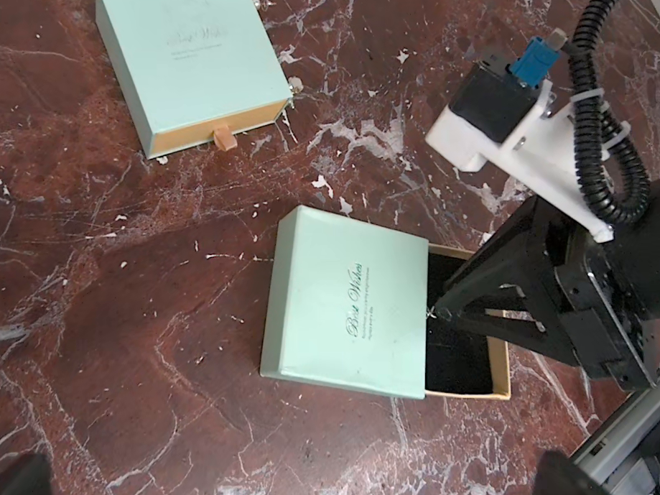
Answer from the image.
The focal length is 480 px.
- Identify whichever of point (261, 59) and point (529, 236) lies farther from the camera.
= point (261, 59)
- Point (166, 476) vs point (426, 339), which is nearer the lens?
= point (166, 476)
- How far away from the viewer does point (172, 177) sit? In inches, please.
= 11.4
- how far point (391, 167) from point (166, 476)
In inches, please.
= 9.5
- distance from camera to point (391, 167)? In inches, please.
= 14.4
- how far is point (426, 339) from point (529, 236) in real life
In inches, please.
= 4.0
- depth from camera for point (650, 480)
In inches, please.
= 16.1
